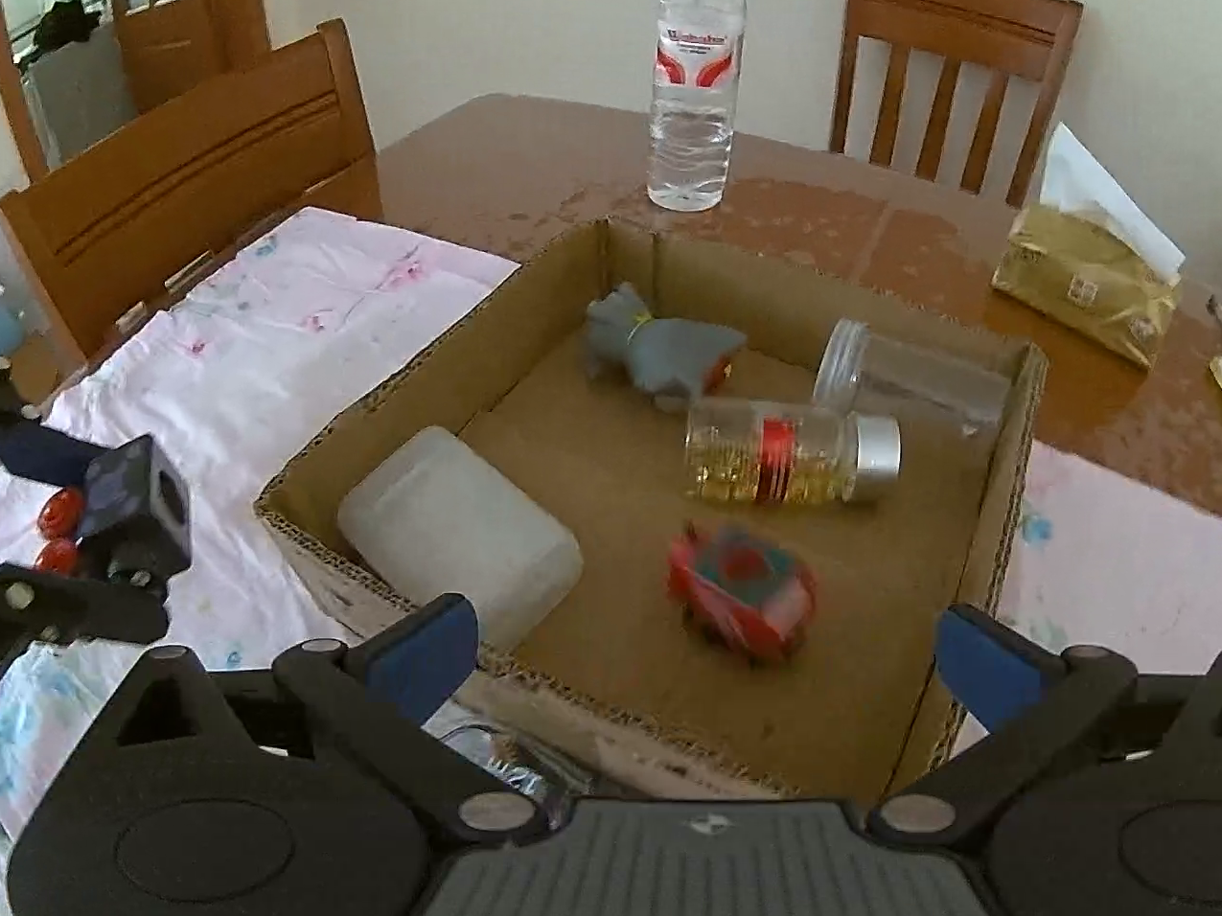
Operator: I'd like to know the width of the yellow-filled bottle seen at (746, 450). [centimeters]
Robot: Width-wise, the yellow-filled bottle seen at (746, 450) comes in at 4.2 cm.
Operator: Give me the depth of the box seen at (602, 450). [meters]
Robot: The estimated depth of the box seen at (602, 450) from the camera is 0.340 m.
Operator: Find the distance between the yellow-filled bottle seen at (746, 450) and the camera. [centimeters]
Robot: The yellow-filled bottle seen at (746, 450) is at a depth of 29.3 cm.
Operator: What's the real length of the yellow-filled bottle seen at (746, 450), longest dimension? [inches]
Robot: The longest measurement of the yellow-filled bottle seen at (746, 450) is around 3.6 in.
